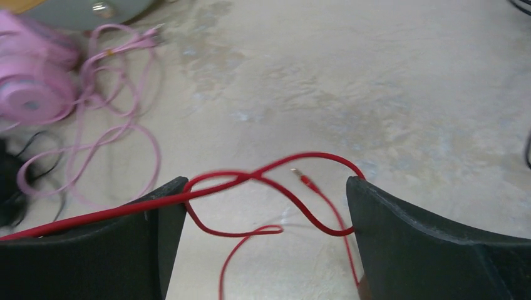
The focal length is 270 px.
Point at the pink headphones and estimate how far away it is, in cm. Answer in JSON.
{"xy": [39, 52], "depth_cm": 37.1}
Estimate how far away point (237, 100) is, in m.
0.35
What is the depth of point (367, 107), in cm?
29.7
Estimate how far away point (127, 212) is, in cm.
9.3
